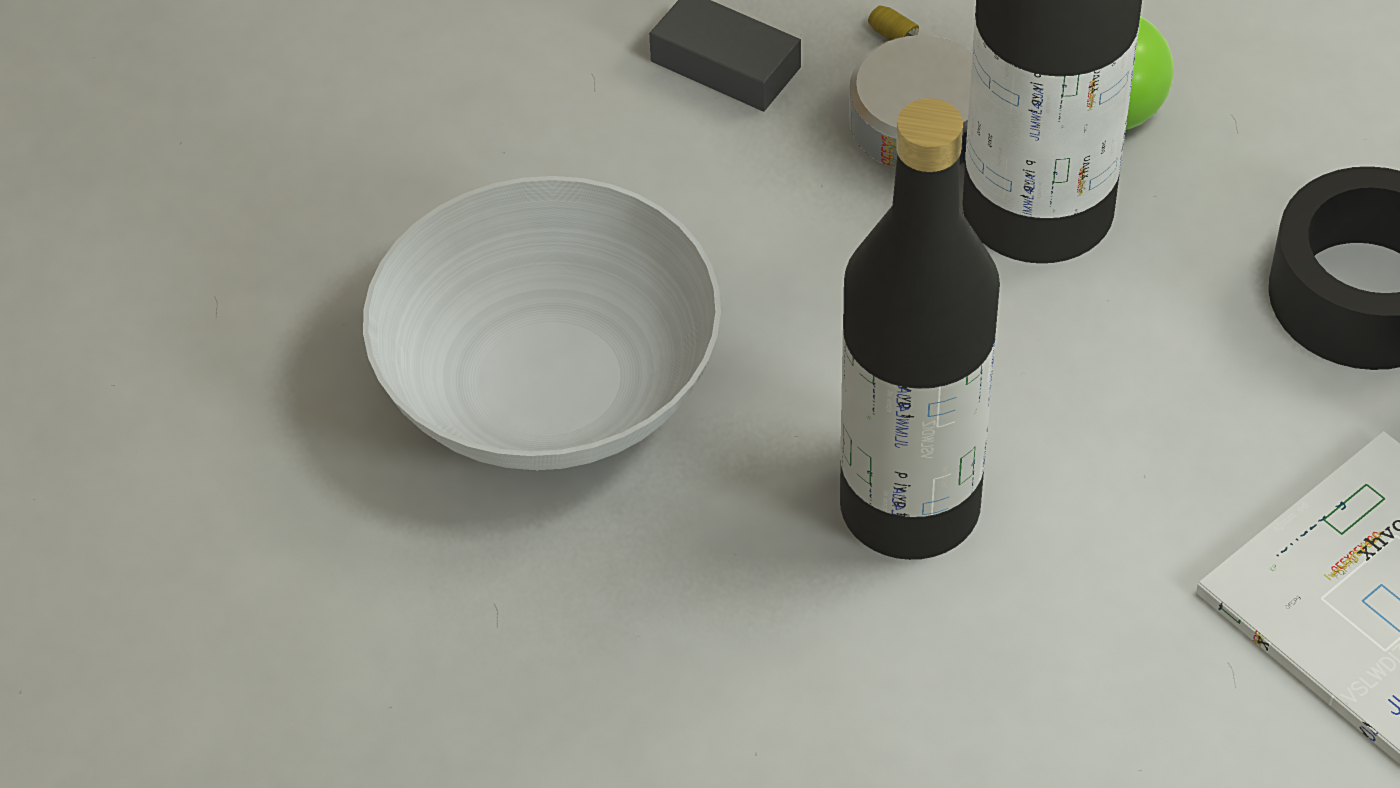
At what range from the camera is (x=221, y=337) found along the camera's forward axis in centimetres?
166.8

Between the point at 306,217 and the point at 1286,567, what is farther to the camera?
the point at 306,217

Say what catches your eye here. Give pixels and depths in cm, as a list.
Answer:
- bottle (918, 354): 142.3 cm
- plug (892, 23): 178.2 cm

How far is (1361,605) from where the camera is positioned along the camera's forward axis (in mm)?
1528

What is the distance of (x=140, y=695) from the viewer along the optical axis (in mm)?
1526

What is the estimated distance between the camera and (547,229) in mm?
1664

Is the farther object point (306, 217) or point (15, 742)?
point (306, 217)

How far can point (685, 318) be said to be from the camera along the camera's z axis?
1.628 meters

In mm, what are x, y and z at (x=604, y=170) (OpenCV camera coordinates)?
(-56, -132, 1736)

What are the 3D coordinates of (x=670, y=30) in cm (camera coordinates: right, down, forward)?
(-1.8, -21.8, 176.8)

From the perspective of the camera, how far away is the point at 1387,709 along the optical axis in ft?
4.889

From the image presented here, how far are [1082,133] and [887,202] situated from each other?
155mm

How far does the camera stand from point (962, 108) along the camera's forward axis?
67.37 inches

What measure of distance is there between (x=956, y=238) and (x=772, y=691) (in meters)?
0.271

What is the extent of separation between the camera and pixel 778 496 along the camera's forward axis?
1591mm

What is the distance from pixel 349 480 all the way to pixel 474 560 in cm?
8.9

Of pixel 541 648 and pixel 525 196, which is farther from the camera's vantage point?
pixel 525 196

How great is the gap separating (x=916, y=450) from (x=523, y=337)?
0.276m
